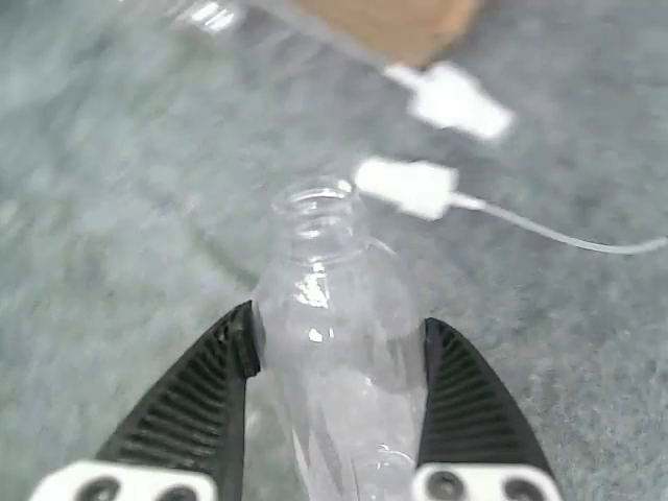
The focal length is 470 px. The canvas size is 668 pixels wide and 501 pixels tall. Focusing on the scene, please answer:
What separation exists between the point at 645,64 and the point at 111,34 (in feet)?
0.813

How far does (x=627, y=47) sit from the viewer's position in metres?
0.225

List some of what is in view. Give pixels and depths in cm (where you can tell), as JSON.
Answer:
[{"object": "cardboard box", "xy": [391, 23]}, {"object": "thin tube", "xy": [530, 225], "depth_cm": 23.1}, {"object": "clear bottle", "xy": [334, 303]}]

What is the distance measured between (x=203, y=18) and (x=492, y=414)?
19.9cm

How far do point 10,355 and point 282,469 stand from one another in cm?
13.9

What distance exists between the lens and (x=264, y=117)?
0.215 metres

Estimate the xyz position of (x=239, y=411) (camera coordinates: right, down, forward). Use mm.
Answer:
(-22, 34, 100)

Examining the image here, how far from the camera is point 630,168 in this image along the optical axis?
23.1 centimetres

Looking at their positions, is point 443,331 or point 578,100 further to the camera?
point 578,100

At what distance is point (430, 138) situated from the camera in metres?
0.223

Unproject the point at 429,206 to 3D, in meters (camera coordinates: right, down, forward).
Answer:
(0.041, -0.021, 0.225)

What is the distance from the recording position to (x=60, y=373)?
22.0 cm

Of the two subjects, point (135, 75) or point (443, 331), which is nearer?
point (443, 331)

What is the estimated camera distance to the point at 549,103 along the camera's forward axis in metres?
0.225

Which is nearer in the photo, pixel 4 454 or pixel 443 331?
pixel 443 331

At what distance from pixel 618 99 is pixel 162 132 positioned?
0.707 ft

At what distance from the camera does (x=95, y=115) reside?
0.209 m

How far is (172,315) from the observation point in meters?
0.221
